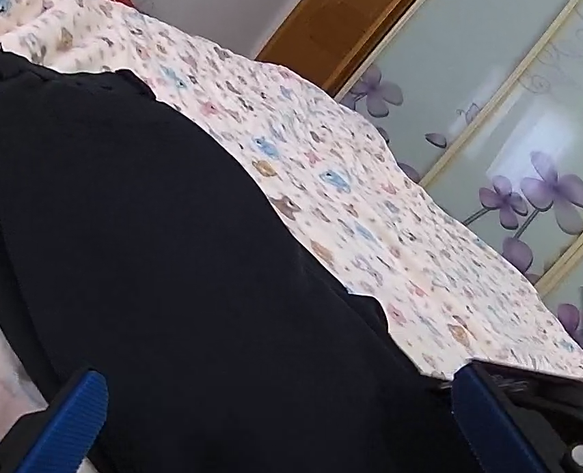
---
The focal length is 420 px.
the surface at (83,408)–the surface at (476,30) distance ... 97.8 inches
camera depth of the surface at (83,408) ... 3.5 inches
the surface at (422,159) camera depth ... 85.8 inches
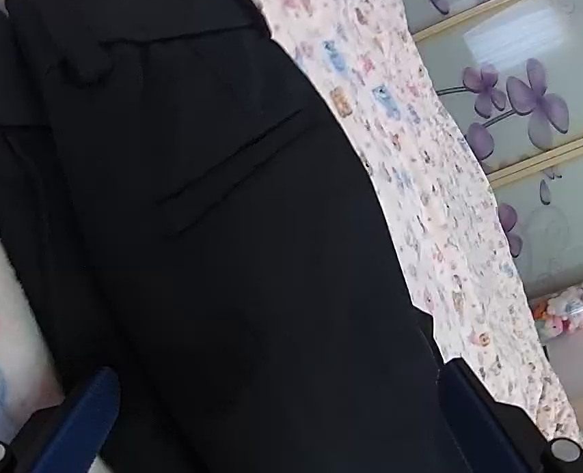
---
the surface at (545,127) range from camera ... 72.5 inches
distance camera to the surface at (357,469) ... 6.5 inches
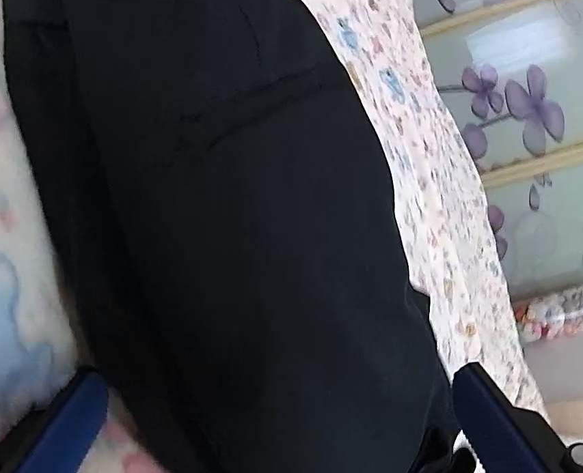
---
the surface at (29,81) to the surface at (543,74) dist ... 90.1 inches
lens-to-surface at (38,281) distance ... 3.3 inches
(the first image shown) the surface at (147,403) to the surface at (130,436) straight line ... 0.6 inches
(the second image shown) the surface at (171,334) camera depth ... 4.9 inches
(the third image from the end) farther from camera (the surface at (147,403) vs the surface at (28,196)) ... the surface at (28,196)
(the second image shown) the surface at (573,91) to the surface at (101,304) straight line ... 91.4 inches
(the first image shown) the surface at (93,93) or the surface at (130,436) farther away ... the surface at (93,93)
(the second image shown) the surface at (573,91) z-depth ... 67.0 inches
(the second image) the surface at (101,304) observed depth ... 4.5 inches
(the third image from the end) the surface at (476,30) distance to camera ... 77.8 inches
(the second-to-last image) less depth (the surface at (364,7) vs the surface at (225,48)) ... the surface at (225,48)
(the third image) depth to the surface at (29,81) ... 3.5 inches
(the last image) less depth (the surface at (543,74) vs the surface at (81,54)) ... the surface at (81,54)
